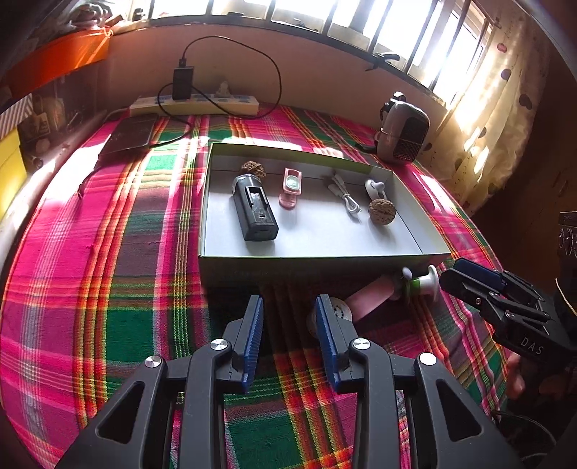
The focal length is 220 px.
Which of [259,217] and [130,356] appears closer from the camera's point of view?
[130,356]

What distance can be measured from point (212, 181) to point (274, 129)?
0.650ft

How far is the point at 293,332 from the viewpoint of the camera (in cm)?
14.2

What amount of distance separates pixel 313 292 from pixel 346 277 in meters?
0.030

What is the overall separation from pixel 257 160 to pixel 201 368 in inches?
8.52

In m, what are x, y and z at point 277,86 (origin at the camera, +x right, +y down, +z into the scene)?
(-0.027, -0.389, 0.444)

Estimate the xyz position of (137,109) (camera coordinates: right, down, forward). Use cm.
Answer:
(-27.6, -24.8, 28.1)

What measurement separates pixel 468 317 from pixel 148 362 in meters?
0.297

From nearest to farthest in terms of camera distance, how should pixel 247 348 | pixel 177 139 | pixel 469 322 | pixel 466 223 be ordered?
pixel 247 348
pixel 469 322
pixel 177 139
pixel 466 223

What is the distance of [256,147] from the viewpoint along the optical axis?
220 millimetres

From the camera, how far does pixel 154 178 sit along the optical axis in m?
0.201

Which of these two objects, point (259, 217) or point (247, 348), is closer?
point (247, 348)

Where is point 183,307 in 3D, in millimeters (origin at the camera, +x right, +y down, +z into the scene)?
(-70, 41, 133)

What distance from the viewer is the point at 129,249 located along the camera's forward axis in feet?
0.476

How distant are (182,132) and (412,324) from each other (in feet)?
1.257

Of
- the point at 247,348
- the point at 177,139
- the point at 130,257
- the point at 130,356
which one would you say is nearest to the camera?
the point at 247,348

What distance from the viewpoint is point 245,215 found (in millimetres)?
173

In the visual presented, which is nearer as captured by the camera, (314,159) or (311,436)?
(311,436)

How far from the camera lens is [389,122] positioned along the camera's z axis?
34.0 centimetres

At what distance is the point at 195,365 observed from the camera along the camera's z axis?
65mm

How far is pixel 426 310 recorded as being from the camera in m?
0.183

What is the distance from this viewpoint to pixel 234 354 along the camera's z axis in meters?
0.075

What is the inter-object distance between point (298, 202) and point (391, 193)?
149mm
